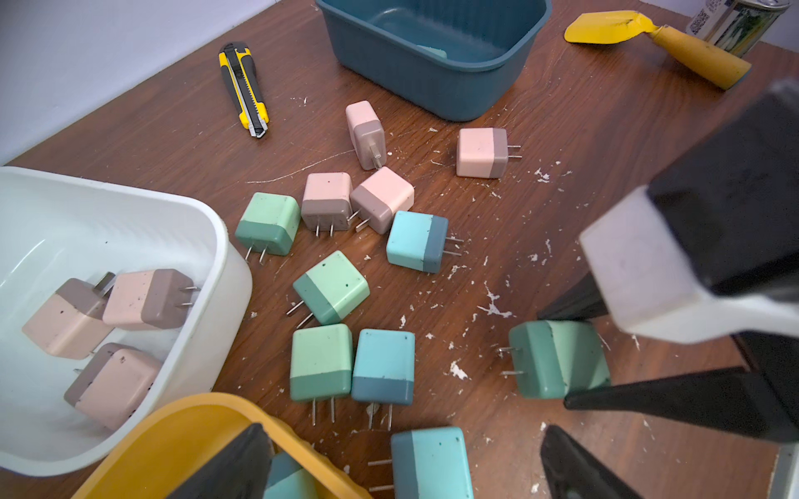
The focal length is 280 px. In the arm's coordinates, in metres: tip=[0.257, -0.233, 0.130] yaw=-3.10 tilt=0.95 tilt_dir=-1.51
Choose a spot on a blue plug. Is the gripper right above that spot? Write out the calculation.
Blue plug: pixel (430, 462)
Spot straight below the gripper: (404, 429)
Gap right in the picture ~ 0.015 m
Gap up in the picture ~ -0.016 m
Picture right, in the arm's axes = (cos(yaw), sin(yaw)) = (cos(-3.10), sin(-3.10)) = (-0.999, -0.042)
Picture up, in the arm's axes = (-sin(yaw), cos(yaw)) = (0.042, -0.999)
Move = gap right * picture right + gap up * picture up = 0.015 * (-0.999, -0.042) + (-0.016) * (0.042, -0.999) = (-0.016, 0.015) m
Target = tip + move = (0.257, -0.233) + (-0.016, 0.015) = (0.241, -0.218) m
Distance to move = sqrt((-0.016)**2 + 0.015**2) = 0.022 m
Lined up (within 0.02 m)? 0.022 >= 0.02, so no
